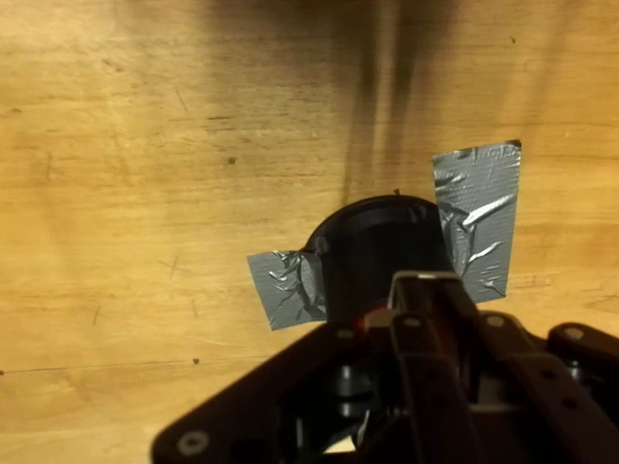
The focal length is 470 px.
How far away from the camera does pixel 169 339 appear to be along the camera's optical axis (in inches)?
13.04

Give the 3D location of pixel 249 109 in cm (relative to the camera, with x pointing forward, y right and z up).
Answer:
(23.4, -2.9, 6.0)

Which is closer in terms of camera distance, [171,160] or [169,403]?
[171,160]

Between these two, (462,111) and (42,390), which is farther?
(42,390)

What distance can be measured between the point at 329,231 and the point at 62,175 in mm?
143

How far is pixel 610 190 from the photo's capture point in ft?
0.89

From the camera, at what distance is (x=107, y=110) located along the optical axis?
0.23m

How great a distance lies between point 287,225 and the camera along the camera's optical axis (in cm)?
27.7

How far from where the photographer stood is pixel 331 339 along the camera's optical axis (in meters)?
0.12

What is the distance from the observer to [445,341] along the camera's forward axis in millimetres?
147

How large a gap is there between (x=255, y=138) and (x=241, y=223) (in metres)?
0.06

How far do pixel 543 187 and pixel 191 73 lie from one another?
202 mm

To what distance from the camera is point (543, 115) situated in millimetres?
241

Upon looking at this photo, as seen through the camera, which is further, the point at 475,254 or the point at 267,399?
the point at 475,254

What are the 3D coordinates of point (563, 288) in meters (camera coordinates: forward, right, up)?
(0.322, 0.178, -0.040)

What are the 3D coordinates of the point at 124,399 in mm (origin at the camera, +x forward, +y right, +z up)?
(369, -140, -128)

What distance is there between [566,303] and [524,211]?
0.10m

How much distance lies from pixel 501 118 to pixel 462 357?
15.4 cm

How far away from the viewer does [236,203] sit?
26.6 centimetres

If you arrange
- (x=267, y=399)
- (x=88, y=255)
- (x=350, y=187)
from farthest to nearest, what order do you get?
(x=88, y=255) > (x=350, y=187) > (x=267, y=399)

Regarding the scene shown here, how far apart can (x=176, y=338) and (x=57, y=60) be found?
0.19m

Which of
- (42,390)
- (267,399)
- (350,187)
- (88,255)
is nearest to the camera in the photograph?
(267,399)

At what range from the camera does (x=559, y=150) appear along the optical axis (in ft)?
0.83
